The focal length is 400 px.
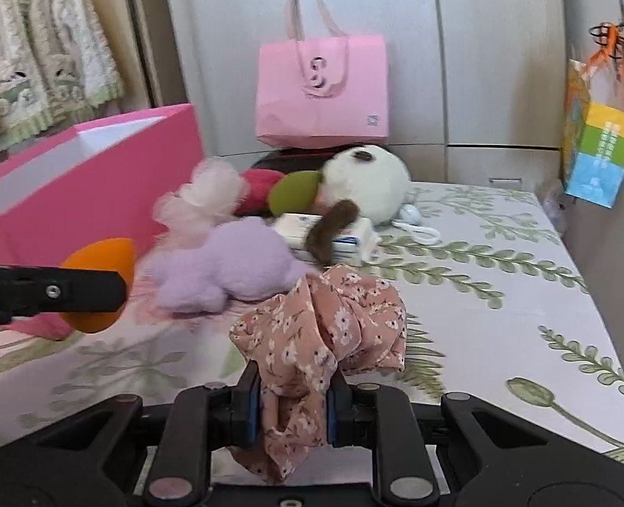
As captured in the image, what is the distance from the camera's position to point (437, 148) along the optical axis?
1049 millimetres

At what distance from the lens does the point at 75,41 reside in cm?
96.0

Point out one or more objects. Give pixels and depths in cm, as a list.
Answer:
- colourful bag [596, 148]: 57.4 cm
- pink floral cloth [322, 329]: 12.4 cm
- green sponge [295, 192]: 36.6 cm
- white packet [293, 228]: 33.3 cm
- purple plush [223, 269]: 27.5 cm
- pink paper bag [322, 88]: 90.1 cm

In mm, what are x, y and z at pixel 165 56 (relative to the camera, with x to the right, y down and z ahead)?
(-476, -663, 1183)

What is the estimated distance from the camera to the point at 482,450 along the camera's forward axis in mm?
63

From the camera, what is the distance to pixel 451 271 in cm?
29.5

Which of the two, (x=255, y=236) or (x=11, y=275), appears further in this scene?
(x=255, y=236)

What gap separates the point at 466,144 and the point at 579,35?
0.457 m

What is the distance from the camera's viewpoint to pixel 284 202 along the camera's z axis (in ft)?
1.201

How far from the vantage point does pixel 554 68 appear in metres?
0.862

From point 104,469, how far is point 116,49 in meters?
1.408

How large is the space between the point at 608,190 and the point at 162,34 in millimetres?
1322

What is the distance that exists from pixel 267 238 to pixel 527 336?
7.57 inches

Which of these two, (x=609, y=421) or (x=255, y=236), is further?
(x=255, y=236)

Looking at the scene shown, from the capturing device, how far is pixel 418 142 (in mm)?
1050

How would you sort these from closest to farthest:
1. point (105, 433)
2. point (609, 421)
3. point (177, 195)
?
point (105, 433)
point (609, 421)
point (177, 195)

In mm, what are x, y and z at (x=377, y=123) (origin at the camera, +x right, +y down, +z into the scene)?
(148, -292, 878)

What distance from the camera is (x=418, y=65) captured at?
0.941m
